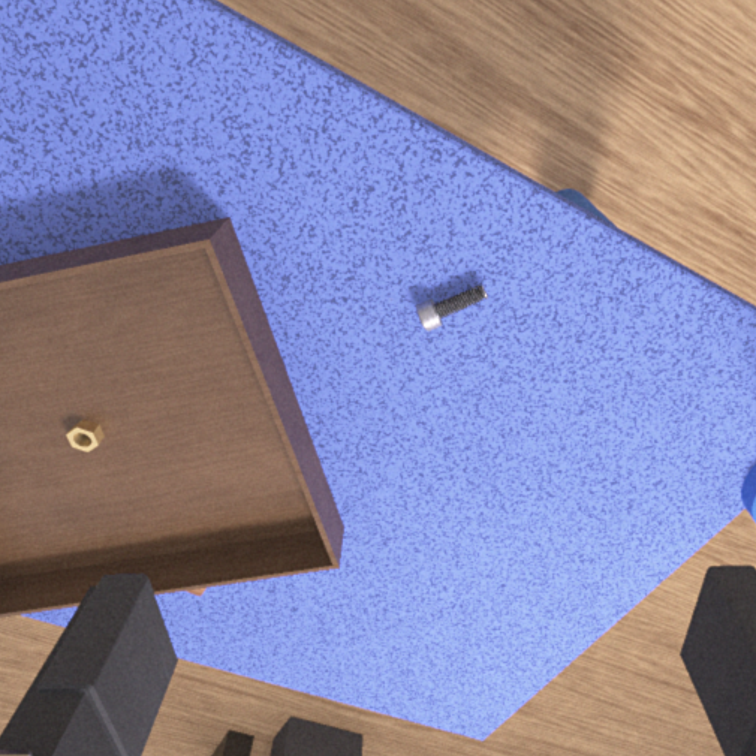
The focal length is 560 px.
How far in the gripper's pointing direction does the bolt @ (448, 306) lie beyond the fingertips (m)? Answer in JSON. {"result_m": 0.257}
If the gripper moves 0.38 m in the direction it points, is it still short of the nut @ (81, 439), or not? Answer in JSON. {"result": false}
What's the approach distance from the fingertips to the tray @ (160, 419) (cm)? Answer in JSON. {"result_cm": 26.7}
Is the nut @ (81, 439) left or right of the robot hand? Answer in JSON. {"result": "left"}
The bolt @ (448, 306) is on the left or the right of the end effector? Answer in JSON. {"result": "right"}
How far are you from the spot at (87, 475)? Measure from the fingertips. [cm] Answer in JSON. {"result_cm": 41.7}
